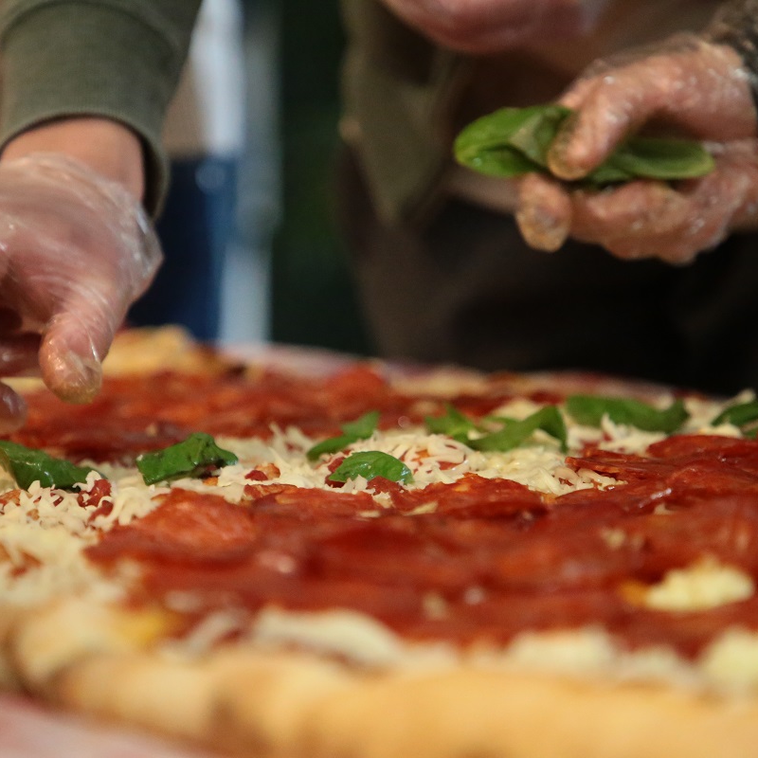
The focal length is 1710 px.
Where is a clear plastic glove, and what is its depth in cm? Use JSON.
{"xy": [4, 290], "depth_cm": 69.2}
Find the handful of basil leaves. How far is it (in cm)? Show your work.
Position in the image: (538, 132)
Edges: (456, 138), (712, 164)
Apparent span = sqrt((712 - 456)^2 + (164 - 138)^2) = 257 px
Actual span: about 11.5 cm
Depth = focal length * actual span / apparent span = 1710 * 11.5 / 257 = 76.5 cm
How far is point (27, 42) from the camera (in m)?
0.794
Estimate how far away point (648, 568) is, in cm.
54.1
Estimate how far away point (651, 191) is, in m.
0.776
